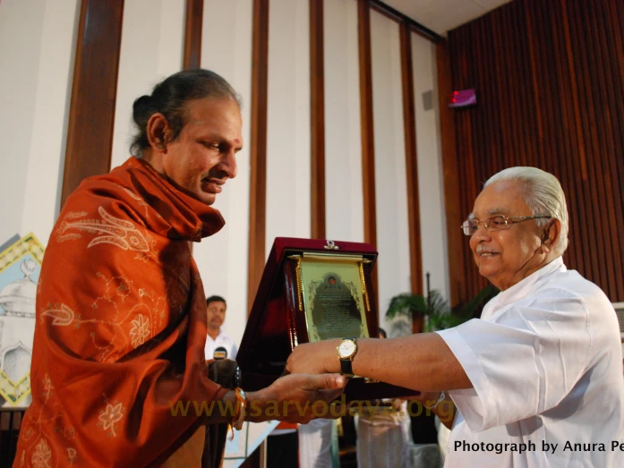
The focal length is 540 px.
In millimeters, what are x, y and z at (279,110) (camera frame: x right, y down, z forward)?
(-398, -1527, 6675)

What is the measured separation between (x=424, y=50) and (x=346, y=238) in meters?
4.01

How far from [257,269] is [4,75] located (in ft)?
9.78

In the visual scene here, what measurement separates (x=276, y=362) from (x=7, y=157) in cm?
382

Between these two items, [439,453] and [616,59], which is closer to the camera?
[439,453]

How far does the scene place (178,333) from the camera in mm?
1382

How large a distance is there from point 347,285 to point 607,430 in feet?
2.90

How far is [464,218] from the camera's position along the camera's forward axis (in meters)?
8.33

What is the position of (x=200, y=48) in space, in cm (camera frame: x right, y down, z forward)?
(-122, -204, 597)

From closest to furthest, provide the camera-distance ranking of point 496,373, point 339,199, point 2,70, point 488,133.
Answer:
point 496,373 → point 2,70 → point 339,199 → point 488,133

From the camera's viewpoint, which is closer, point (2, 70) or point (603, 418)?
point (603, 418)

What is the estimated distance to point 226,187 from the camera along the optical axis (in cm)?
595

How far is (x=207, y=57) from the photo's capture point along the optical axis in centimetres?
605

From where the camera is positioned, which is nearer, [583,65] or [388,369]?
[388,369]

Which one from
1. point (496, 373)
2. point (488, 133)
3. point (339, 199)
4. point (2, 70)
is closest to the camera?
point (496, 373)

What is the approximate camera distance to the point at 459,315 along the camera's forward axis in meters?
7.34

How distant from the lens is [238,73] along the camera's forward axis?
634cm

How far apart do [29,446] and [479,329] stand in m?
1.11

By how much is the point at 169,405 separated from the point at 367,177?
6.50 m

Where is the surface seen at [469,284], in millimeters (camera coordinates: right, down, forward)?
(2382, 758, 8121)

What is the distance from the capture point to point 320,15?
7.36 meters

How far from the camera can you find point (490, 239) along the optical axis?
1816 millimetres

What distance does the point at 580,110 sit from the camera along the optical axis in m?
7.38
